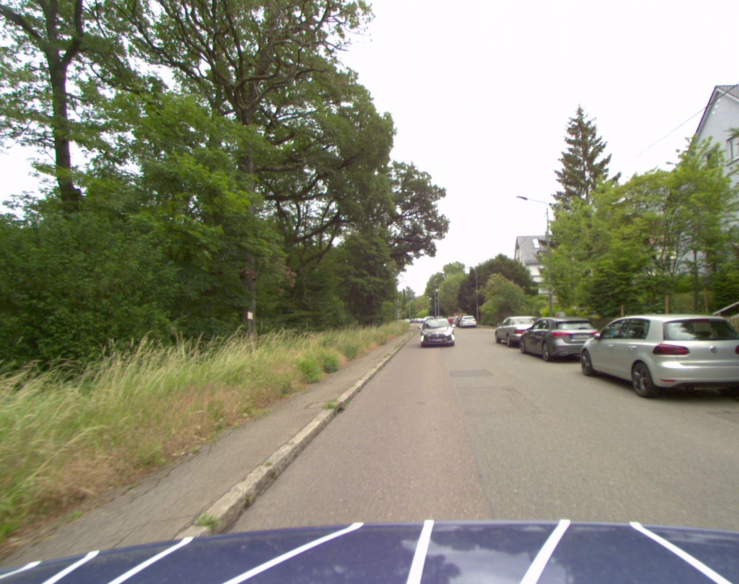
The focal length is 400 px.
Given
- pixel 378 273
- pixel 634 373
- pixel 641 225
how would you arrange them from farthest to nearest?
pixel 378 273
pixel 641 225
pixel 634 373

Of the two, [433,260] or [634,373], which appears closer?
[634,373]

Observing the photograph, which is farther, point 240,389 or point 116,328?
point 116,328

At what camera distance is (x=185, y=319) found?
14689 mm

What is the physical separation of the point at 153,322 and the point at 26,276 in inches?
101

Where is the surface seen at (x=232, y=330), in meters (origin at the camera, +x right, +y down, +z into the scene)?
(-4.73, 1.43, 15.29)

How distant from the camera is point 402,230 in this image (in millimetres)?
44526

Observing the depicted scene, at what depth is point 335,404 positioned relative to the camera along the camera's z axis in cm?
740

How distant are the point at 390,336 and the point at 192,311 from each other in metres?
14.4

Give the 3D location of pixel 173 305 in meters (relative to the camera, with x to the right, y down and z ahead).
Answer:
(-6.05, 0.49, 13.94)

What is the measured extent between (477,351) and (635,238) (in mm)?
7781

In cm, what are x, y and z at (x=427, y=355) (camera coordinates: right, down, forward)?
(260, 268, 1678)

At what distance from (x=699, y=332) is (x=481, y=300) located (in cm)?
5085

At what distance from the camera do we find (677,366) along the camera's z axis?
5.76 metres

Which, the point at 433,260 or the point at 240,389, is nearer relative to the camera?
the point at 240,389

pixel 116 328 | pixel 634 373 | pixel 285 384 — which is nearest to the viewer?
pixel 634 373

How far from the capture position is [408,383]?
9.95 meters

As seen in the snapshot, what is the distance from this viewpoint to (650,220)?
49.3ft

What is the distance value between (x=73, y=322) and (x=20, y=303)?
96cm

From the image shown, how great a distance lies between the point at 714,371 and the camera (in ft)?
18.2

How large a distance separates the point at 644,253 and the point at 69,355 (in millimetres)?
19040

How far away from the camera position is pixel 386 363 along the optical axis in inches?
534

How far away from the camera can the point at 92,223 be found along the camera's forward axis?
11.7 metres
